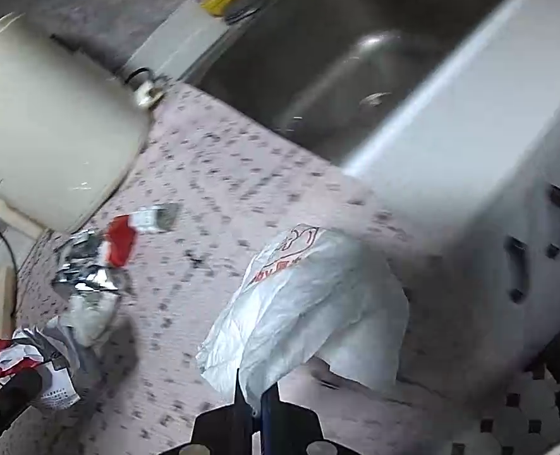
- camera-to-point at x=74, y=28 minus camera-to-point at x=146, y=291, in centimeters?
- About 18.9 cm
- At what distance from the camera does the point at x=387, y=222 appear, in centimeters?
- About 21.7 cm
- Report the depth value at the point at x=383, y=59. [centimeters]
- About 53.6 cm
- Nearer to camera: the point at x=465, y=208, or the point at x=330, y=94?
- The point at x=465, y=208
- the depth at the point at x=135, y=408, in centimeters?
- About 26.5 cm
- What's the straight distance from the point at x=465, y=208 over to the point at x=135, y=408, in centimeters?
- About 27.1 cm
